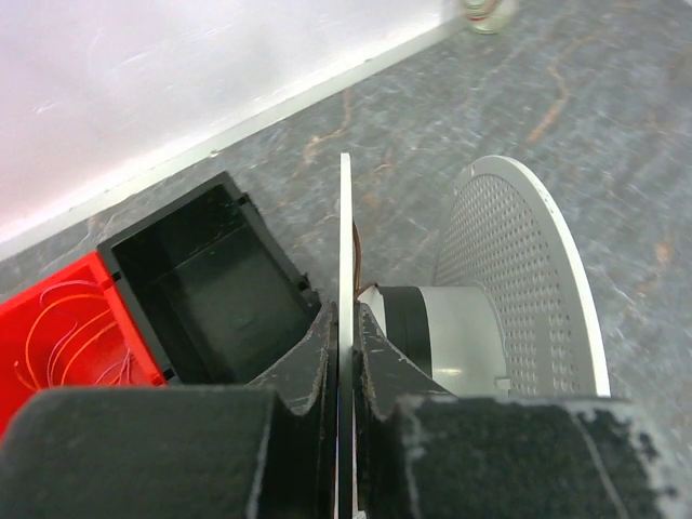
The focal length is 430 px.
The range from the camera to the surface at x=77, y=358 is 0.373 m.
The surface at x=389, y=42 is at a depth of 0.507 m.
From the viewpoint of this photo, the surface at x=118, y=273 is 0.324 m away.
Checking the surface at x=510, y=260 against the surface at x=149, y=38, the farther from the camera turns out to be the surface at x=149, y=38.
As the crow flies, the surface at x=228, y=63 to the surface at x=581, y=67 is 0.392 m.
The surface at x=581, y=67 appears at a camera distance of 0.482 m.
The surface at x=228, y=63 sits 0.418 m from the camera.
